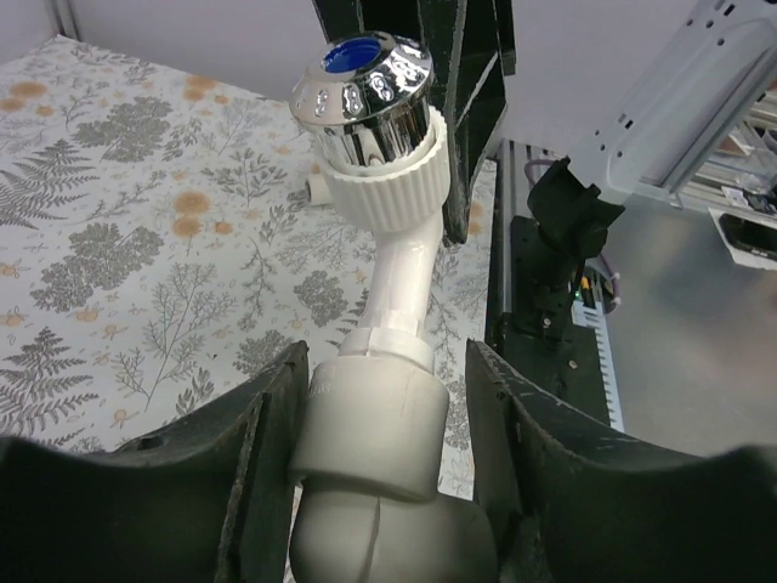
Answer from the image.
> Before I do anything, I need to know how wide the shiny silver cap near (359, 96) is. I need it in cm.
Best guess: 3.4 cm.
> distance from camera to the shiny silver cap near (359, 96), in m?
Approximately 0.110 m.
